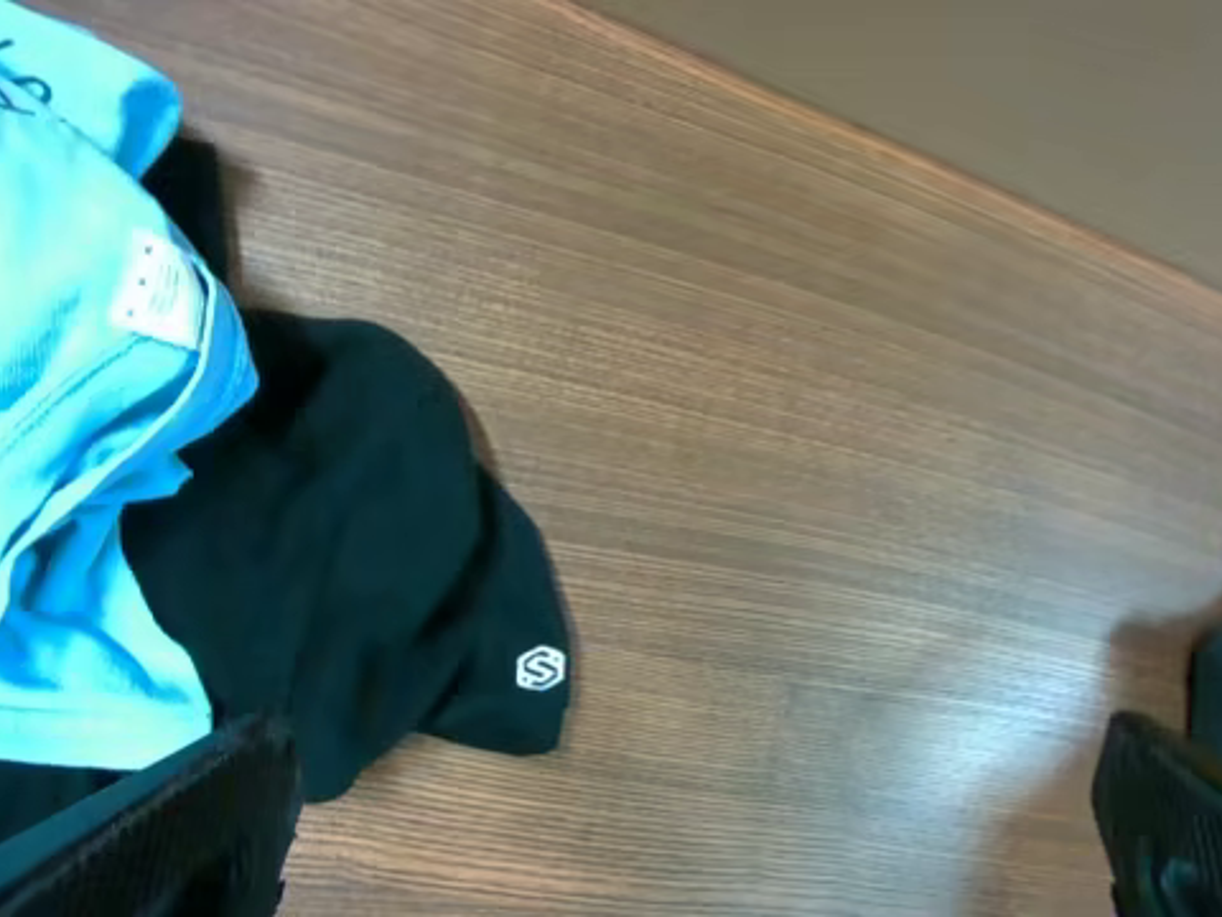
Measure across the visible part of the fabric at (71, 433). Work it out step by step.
True span ≈ 17.9 cm
Endpoints: (71, 128), (71, 762)
Apparent span = 762 − 128 = 634 px
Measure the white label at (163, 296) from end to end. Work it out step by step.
True span ≈ 2.7 cm
Endpoints: (151, 337), (178, 247)
Apparent span = √((178 − 151)² + (337 − 247)²) = 94 px
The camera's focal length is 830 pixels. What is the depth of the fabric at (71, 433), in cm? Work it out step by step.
Distance from the camera = focal length × true span ÷ apparent span = 830 × 17.9 ÷ 634 = 23.4 cm
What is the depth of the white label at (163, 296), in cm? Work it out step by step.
Distance from the camera = focal length × true span ÷ apparent span = 830 × 2.7 ÷ 94 = 23.8 cm
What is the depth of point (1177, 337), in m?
0.487
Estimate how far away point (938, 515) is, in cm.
40.9
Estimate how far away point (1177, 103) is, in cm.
37.1
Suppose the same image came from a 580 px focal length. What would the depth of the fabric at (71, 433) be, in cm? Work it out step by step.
Distance from the camera = focal length × true span ÷ apparent span = 580 × 17.9 ÷ 634 = 16.4 cm
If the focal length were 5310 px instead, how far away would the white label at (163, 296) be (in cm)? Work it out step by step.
Distance from the camera = focal length × true span ÷ apparent span = 5310 × 2.7 ÷ 94 = 152.5 cm
